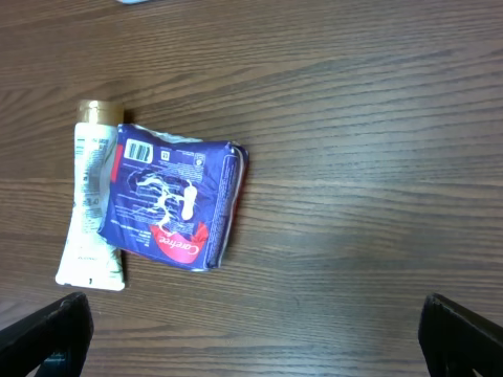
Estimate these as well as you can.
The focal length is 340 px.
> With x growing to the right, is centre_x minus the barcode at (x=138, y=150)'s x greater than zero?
yes
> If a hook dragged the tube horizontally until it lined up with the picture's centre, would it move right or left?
right
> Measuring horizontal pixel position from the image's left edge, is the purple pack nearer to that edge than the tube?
no
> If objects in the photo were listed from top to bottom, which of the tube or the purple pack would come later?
the tube
